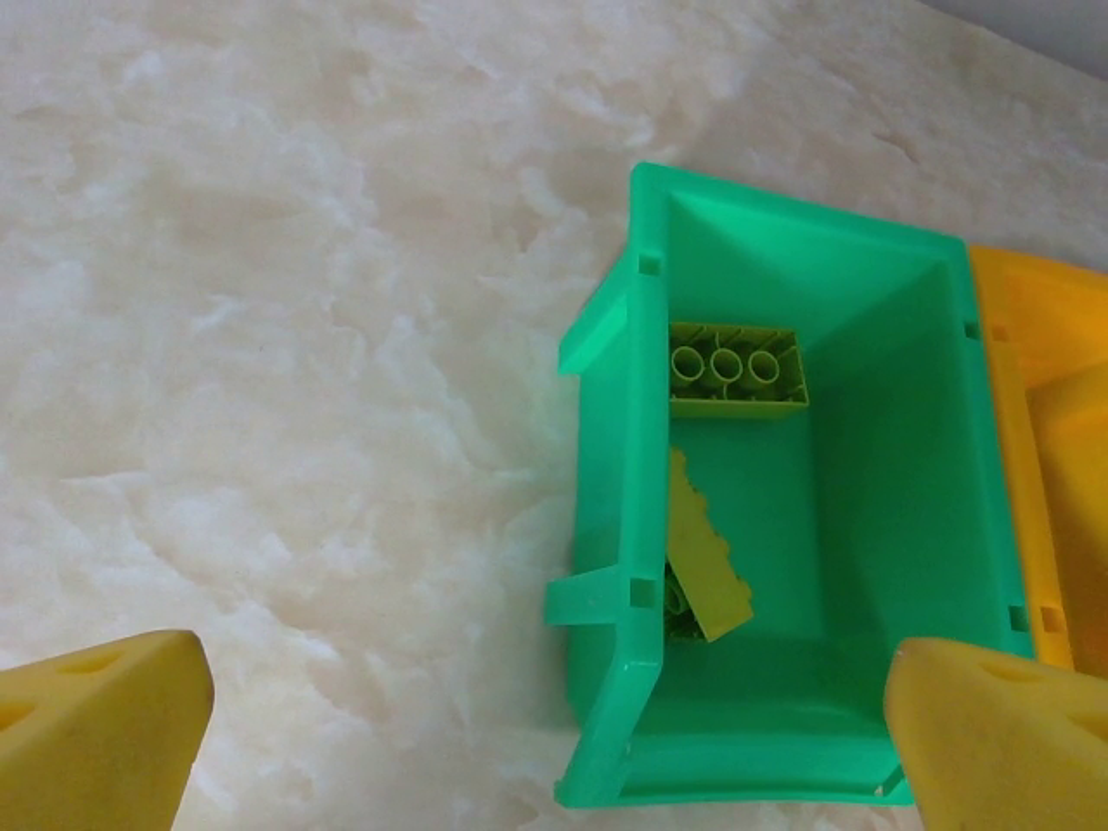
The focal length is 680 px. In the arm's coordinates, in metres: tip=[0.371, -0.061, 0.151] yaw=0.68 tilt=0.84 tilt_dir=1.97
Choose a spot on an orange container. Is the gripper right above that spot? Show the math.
Orange container: at (1044, 307)
Spot straight below the gripper: (418, 666)
Offset right in the picture ≈ 0.210 m
Offset up in the picture ≈ 0.126 m
Picture right, in the arm's axes = (cos(yaw), sin(yaw)) = (cos(0.68), sin(0.68)) = (0.778, 0.629)
Picture up, in the arm's axes = (-sin(yaw), cos(yaw)) = (-0.629, 0.778)
Move = offset right × picture right + offset up × picture up = 0.210 × (0.778, 0.629) + 0.126 × (-0.629, 0.778) = (0.084, 0.230) m
Goal = tip + move = (0.371, -0.061) + (0.084, 0.230) = (0.455, 0.169) m
Distance to move = √(0.084² + 0.230²) = 0.245 m
Lined up (within 0.02 m)? 0.245 ≥ 0.02, so no
